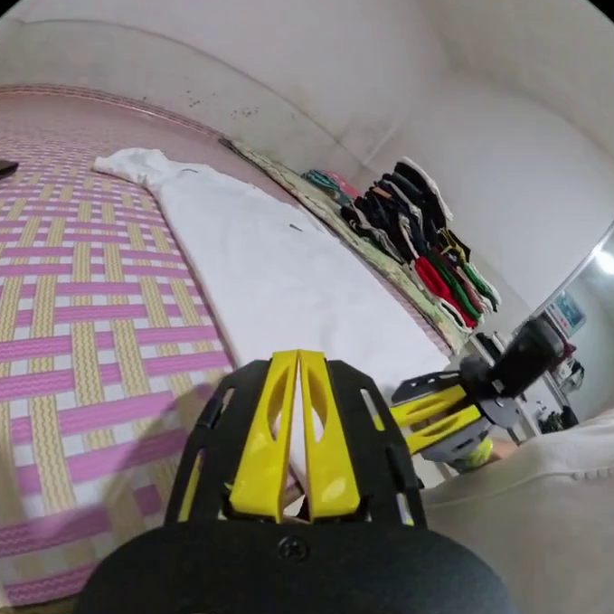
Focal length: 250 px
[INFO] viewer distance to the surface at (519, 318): 183.9 centimetres.
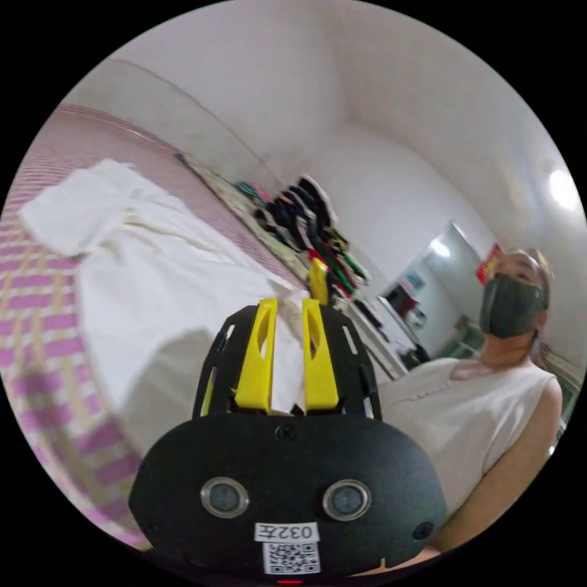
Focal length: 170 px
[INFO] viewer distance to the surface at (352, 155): 206.2 centimetres.
